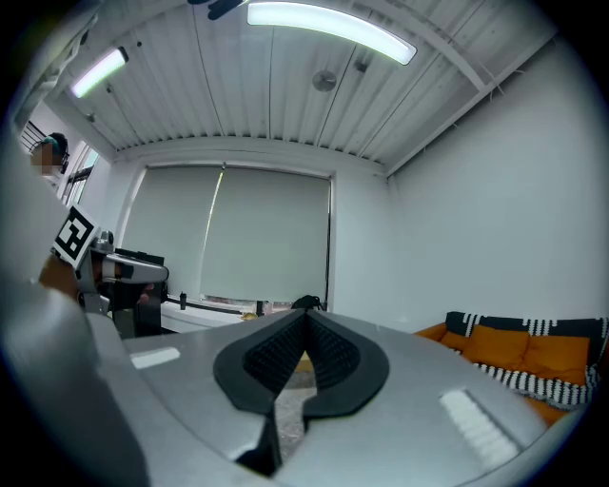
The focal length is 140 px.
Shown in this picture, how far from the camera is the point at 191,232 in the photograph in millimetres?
1693

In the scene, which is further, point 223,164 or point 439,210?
point 223,164

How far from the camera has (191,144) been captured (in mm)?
1610

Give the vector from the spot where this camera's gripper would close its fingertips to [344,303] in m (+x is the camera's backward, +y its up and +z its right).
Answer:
(-1.596, -0.745, 0.483)

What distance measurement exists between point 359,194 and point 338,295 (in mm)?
1469

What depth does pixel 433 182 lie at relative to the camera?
1384mm

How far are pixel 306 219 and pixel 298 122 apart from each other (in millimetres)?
1332

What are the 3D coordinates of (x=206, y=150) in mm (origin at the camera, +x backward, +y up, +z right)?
(-1718, 1388, -1555)

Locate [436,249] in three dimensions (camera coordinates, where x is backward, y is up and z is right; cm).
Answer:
(-135.4, -10.2, 151.7)

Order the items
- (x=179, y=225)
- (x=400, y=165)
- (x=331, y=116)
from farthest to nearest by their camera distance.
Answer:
1. (x=400, y=165)
2. (x=179, y=225)
3. (x=331, y=116)

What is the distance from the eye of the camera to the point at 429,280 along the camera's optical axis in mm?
1397

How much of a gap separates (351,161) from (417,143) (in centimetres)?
98.5

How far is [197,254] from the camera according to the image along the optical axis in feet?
5.48

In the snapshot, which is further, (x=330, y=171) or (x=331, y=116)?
(x=330, y=171)

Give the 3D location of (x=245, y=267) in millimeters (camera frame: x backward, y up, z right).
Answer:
(-1767, -348, -797)

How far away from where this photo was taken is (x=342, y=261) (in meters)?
1.80

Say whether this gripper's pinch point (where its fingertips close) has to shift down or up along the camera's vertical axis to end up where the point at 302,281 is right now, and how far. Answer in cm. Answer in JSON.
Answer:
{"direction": "down", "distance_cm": 48.5}

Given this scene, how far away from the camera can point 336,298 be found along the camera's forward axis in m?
1.70

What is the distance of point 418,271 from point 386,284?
471 mm

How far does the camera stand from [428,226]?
1476 mm

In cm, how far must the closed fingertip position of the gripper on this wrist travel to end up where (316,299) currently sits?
177.8

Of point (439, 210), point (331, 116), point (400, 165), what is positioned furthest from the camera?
point (400, 165)

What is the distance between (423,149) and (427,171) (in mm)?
347

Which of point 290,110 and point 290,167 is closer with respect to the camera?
point 290,110

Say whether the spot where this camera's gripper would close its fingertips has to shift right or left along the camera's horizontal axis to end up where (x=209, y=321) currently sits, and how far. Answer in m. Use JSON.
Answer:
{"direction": "left", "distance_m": 1.151}

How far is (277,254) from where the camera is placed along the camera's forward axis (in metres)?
1.88

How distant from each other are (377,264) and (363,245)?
0.34 meters
